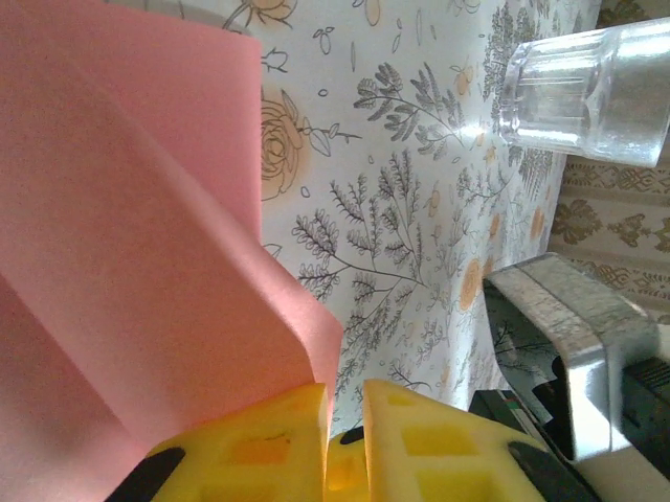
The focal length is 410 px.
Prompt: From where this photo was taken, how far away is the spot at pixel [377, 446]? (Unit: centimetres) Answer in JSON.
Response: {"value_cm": 6.5}

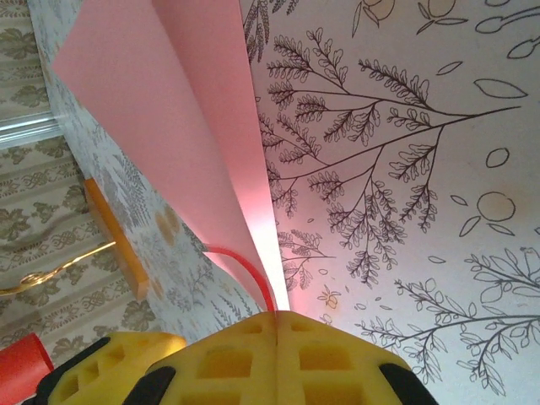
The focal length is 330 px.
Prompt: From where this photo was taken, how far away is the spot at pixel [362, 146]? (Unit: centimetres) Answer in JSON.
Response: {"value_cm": 11.6}

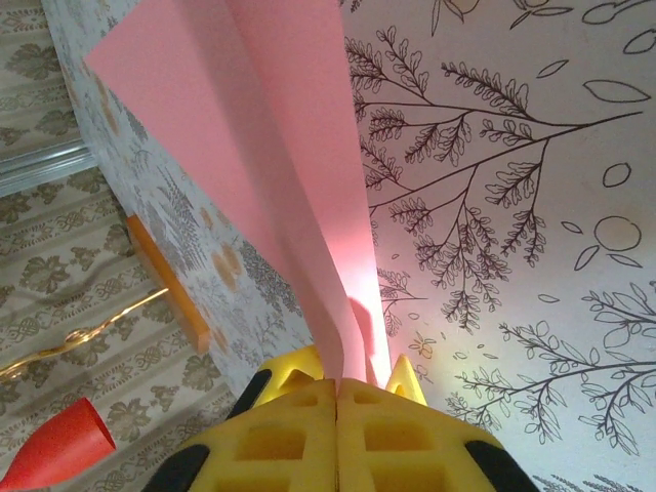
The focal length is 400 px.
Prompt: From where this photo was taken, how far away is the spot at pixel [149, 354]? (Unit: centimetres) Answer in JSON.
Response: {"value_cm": 69.8}

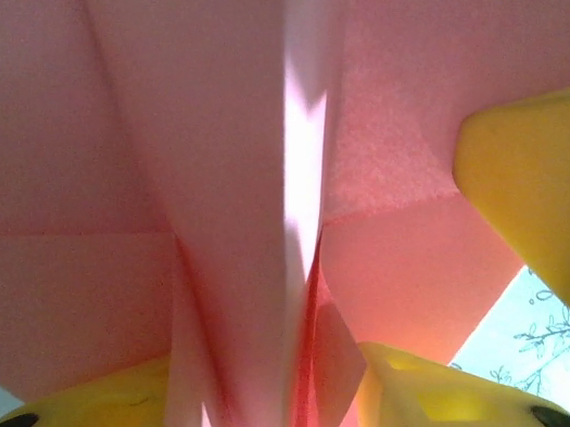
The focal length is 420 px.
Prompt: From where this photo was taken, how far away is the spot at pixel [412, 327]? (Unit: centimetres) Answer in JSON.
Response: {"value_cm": 9.5}

